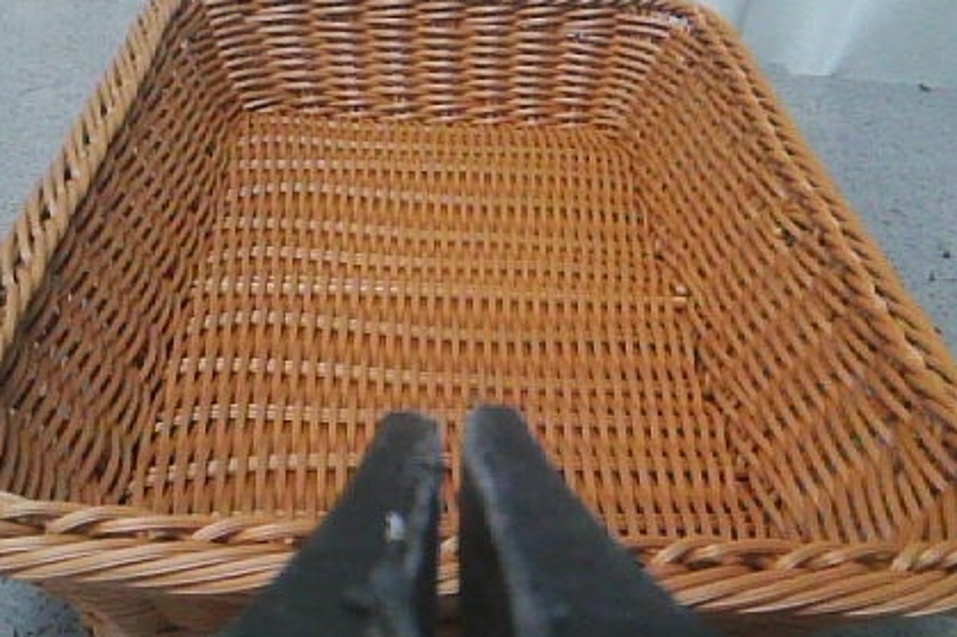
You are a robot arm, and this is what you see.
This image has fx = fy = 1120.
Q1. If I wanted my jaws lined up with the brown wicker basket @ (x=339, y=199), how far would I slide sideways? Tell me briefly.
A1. From here, 3.8 cm to the left.

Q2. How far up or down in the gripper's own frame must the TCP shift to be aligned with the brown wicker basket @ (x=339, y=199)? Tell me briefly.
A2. It's 7.0 cm down.

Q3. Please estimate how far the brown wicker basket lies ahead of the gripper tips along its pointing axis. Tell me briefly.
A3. Still 31.0 cm.

